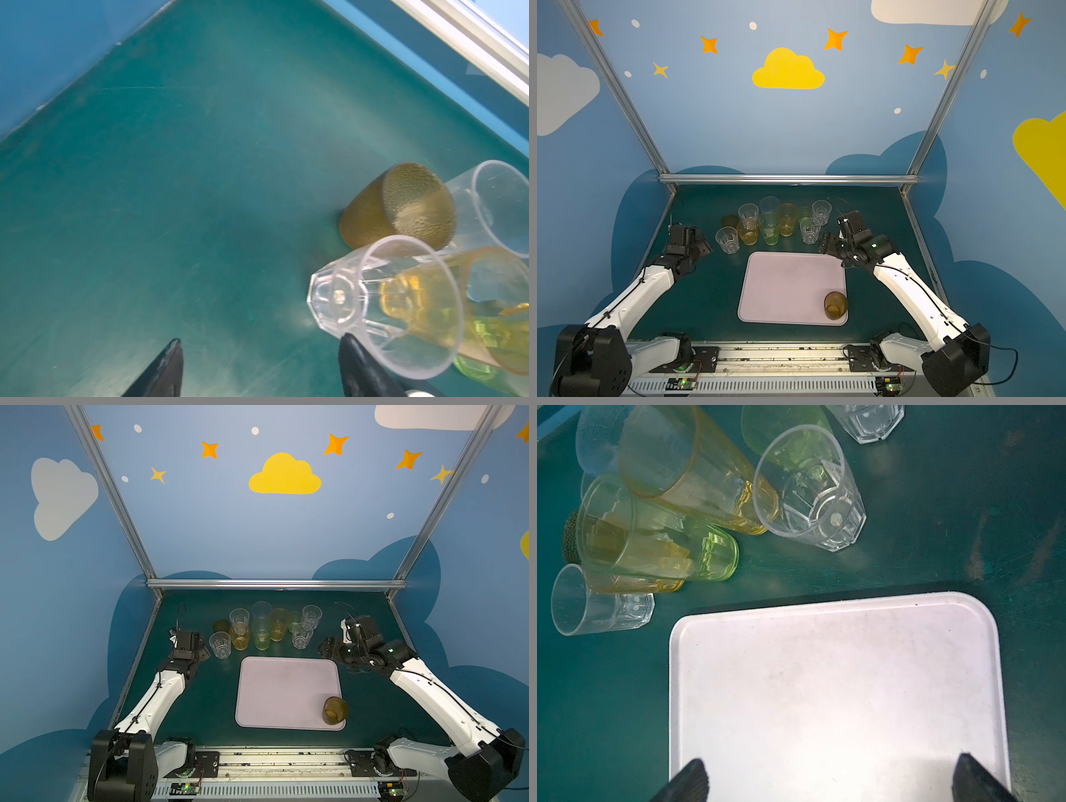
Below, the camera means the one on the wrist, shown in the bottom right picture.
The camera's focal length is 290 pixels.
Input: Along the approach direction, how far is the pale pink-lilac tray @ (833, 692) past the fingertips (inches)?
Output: 6.5 in
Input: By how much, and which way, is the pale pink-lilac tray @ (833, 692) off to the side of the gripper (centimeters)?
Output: right 1.3 cm
